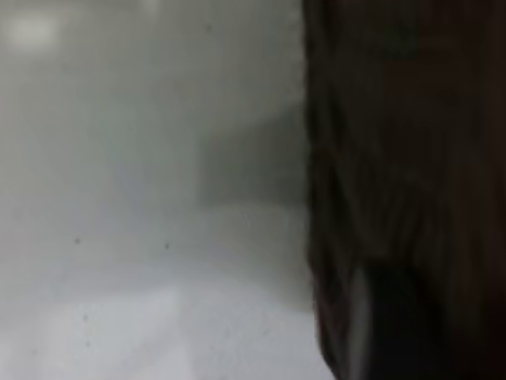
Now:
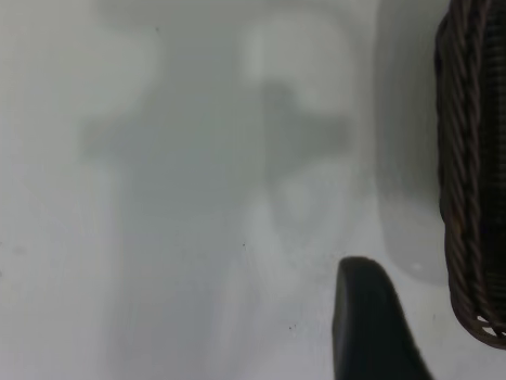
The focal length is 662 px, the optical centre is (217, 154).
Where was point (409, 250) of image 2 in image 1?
[255, 366]
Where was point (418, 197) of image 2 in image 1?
[273, 266]
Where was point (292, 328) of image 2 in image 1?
out of view
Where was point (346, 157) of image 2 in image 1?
[126, 207]
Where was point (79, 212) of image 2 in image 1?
out of view
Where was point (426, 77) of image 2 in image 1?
[292, 21]
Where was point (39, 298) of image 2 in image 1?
out of view
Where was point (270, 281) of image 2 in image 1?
out of view
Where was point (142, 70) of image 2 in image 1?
out of view
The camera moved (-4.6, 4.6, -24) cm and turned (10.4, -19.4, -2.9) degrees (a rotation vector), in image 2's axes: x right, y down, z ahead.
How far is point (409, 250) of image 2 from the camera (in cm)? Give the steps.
Match in image 1: (255, 366)
Lens distortion: small
With the camera's turn undone = (255, 366) rotated by (-10.4, 19.4, 2.9) degrees = (492, 543)
Shift in y = 543 − 250 = 293 px
Pixels from centre = 543 − 154 = 389 px
Depth = (focal length × move down − pixels from centre × move ahead) / shift = (662 × 4.6 − 389 × (-24)) / 293 = (3045.2 − (-9336)) / 293 = 12381.2 / 293 = 42.3 cm
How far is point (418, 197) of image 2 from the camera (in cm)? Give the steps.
Match in image 1: (273, 266)
Lens distortion: small
With the camera's turn undone = (273, 266) rotated by (-10.4, 19.4, 2.9) degrees = (515, 423)
Shift in y = 423 − 197 = 226 px
Pixels from centre = 423 − 154 = 269 px
Depth = (focal length × move down − pixels from centre × move ahead) / shift = (662 × 4.6 − 269 × (-24)) / 226 = (3045.2 − (-6456)) / 226 = 9501.2 / 226 = 42.0 cm
